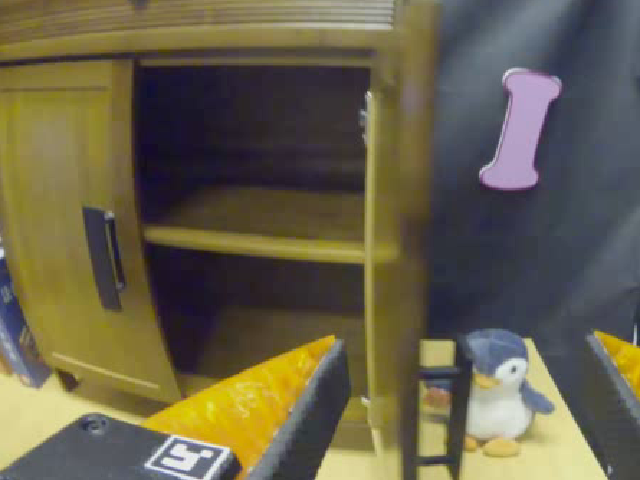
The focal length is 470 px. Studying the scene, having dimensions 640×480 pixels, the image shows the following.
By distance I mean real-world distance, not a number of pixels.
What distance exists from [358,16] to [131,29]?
25.3 cm

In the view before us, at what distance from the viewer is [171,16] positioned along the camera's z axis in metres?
0.409

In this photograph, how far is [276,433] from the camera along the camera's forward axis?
10.7cm

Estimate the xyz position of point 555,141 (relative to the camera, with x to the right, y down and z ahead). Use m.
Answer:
(0.528, -0.247, 0.908)

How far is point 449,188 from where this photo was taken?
38.88 inches

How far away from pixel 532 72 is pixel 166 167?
79.6 centimetres

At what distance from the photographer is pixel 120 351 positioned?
59.8cm

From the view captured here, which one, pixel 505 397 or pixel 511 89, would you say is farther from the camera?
pixel 511 89

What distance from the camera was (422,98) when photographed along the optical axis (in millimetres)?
151

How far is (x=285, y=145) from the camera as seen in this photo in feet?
2.508

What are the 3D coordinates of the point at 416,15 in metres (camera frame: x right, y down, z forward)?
(0.030, -0.089, 0.139)

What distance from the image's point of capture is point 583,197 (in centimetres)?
94.0

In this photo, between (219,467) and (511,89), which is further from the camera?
(511,89)

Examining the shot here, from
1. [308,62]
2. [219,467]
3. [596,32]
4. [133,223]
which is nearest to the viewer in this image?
[219,467]

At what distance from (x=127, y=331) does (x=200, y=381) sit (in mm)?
140

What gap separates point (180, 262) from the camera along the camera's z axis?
0.883m

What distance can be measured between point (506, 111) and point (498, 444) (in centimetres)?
76.3

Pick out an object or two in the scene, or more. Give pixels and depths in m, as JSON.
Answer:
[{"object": "small plush penguin", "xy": [498, 393], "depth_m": 0.563}]
